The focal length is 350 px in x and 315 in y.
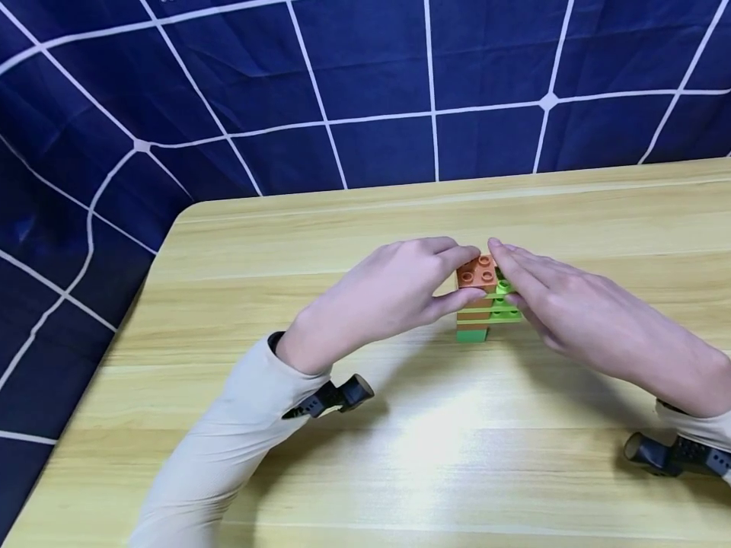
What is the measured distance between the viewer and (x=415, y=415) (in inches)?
14.64

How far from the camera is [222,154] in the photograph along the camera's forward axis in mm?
587

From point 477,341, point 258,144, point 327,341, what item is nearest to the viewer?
point 327,341

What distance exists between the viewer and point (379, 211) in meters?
0.56

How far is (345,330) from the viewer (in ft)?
0.81

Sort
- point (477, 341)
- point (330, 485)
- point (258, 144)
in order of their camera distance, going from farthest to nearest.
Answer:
point (258, 144)
point (477, 341)
point (330, 485)

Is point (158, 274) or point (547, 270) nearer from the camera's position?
point (547, 270)

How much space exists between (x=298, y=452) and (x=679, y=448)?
33.0 cm

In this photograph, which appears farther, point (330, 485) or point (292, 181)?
point (292, 181)

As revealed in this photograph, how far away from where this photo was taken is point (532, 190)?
1.714 feet

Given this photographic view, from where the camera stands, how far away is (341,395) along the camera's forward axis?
294 mm

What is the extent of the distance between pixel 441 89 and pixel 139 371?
558 mm

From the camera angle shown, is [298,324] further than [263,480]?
No

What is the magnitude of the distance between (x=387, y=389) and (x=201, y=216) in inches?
18.21

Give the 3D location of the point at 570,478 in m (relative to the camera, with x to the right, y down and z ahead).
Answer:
(0.187, 0.207, 0.308)

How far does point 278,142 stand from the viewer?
22.01 inches

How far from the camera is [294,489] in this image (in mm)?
358

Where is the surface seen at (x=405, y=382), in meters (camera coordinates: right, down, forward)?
(0.045, 0.134, 0.390)

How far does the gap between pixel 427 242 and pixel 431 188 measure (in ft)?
1.16

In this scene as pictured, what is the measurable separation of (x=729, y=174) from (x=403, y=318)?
577 millimetres

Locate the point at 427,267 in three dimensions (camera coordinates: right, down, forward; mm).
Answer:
(42, -5, 236)

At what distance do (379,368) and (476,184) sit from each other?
36.0 cm

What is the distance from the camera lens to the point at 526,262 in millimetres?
280
